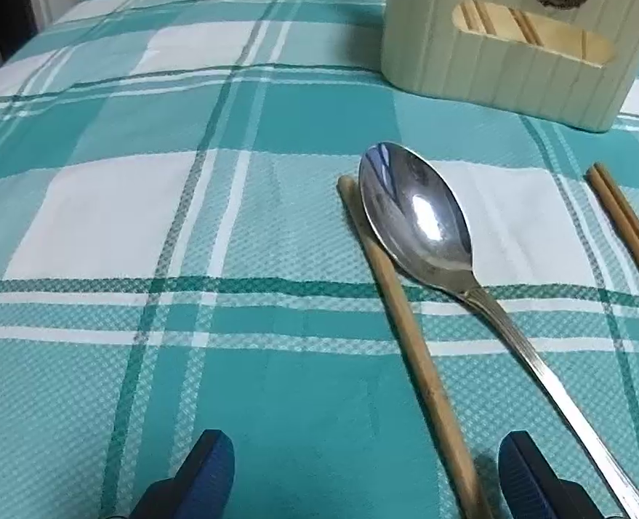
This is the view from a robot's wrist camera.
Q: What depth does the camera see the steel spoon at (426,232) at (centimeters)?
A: Somewhere near 15.6 cm.
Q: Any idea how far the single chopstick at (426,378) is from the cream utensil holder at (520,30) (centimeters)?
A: Estimated: 19.8 cm.
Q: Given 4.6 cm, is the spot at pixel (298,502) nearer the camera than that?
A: No.
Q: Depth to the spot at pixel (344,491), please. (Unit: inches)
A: 4.4 in or so.
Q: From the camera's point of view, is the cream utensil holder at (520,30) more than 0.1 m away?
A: Yes.
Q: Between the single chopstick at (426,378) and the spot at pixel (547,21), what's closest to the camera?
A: Pretty sure it's the single chopstick at (426,378).
